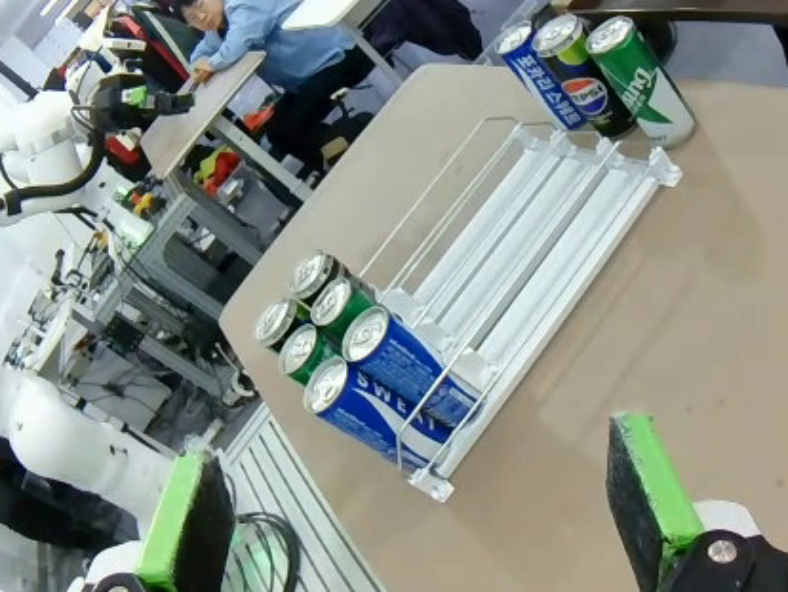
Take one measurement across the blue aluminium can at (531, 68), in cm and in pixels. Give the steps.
Actual size ≈ 13.6 cm
Opposite edges: (508, 28), (567, 129)
Size in pixels = √((567 - 508)² + (129 - 28)²) = 117 px
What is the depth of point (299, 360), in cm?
59.8
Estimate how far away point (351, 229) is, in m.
1.011
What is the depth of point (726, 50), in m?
2.165
